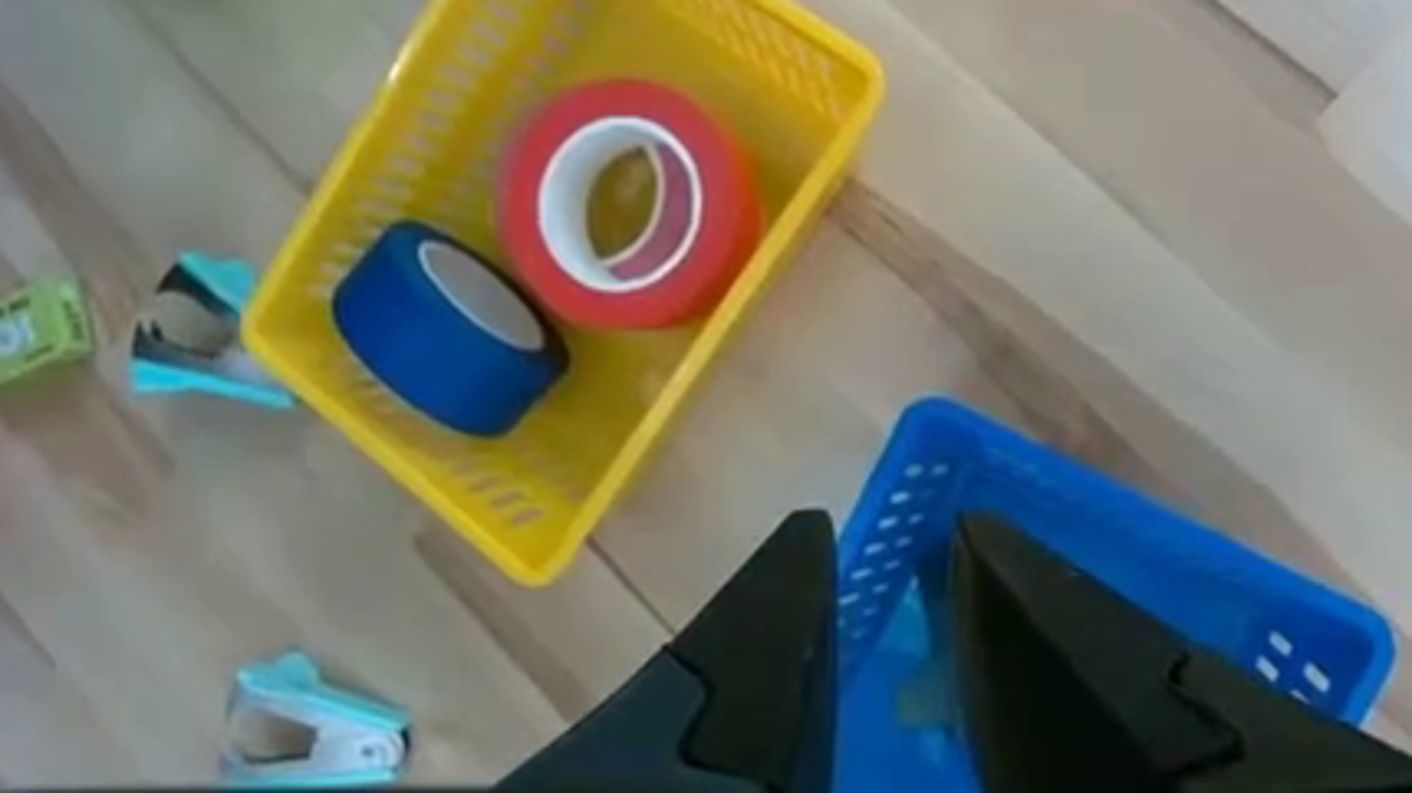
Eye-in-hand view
Please work out how wide the blue tape roll is. I need it in inches. Answer in JSON.
Answer: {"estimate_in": 2.2}
Okay, the blue tape roll versus the green box located at (24, 337): which one's closer to the camera? Answer in JSON.
Answer: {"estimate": "blue tape roll"}
